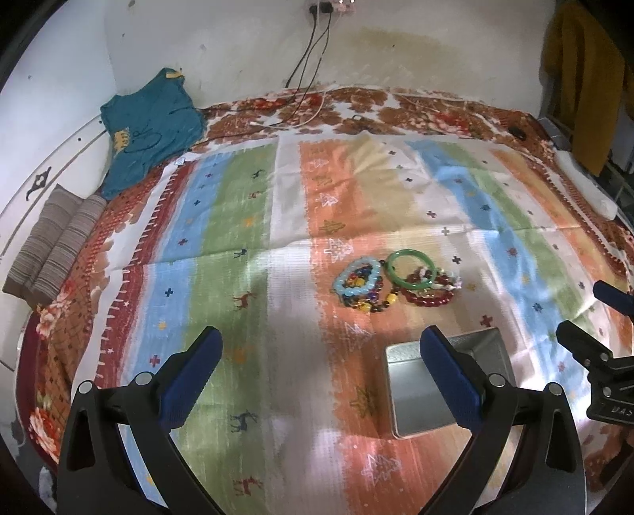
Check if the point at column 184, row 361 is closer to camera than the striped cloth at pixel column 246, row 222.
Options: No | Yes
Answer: Yes
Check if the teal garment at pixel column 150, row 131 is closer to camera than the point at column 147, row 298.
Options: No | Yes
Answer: No
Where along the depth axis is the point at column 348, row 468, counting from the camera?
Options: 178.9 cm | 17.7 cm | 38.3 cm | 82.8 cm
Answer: 17.7 cm
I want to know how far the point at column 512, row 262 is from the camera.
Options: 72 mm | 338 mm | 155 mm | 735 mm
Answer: 338 mm
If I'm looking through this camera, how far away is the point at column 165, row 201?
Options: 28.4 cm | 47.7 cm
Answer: 47.7 cm
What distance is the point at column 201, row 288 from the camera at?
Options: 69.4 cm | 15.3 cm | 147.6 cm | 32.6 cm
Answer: 32.6 cm
